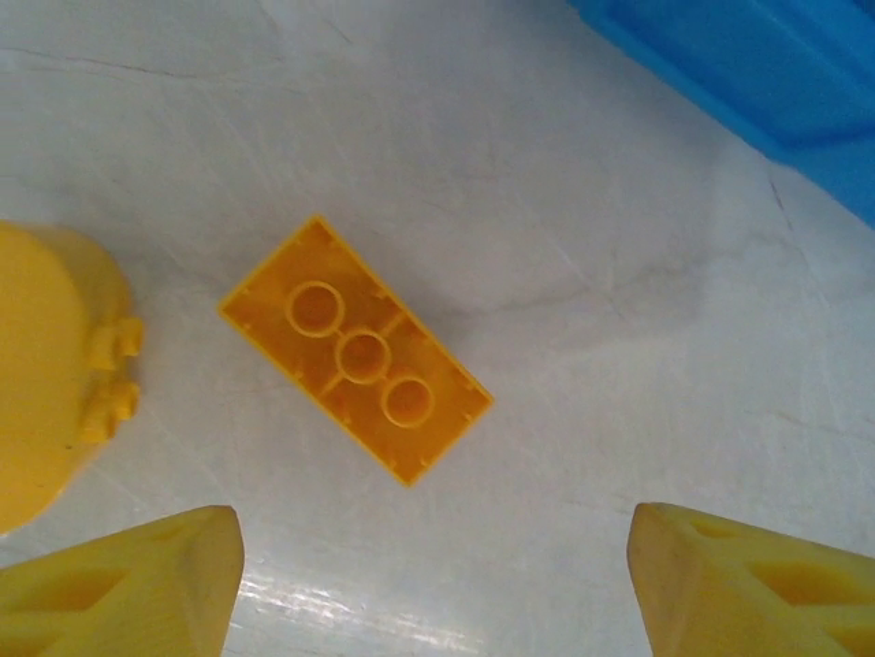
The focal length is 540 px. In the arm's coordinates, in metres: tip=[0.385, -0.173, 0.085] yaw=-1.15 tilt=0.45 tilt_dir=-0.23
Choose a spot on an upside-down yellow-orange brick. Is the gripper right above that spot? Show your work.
Upside-down yellow-orange brick: pixel (356, 348)
Going straight down, the gripper lands at: (385, 457)
Offset right in the picture ≈ -0.007 m
Offset up in the picture ≈ 0.027 m
Picture right, in the arm's axes = (cos(yaw), sin(yaw)) = (cos(-1.15), sin(-1.15)) = (0.408, -0.913)
Picture up, in the arm's axes = (-sin(yaw), cos(yaw)) = (0.913, 0.408)
Move = offset right × picture right + offset up × picture up = -0.007 × (0.408, -0.913) + 0.027 × (0.913, 0.408) = (0.022, 0.017) m
New position = tip + move = (0.385, -0.173) + (0.022, 0.017) = (0.407, -0.156) m
Distance to move = √(0.022² + 0.017²) = 0.028 m
Lined up (within 0.02 m)? 0.028 ≥ 0.02, so no
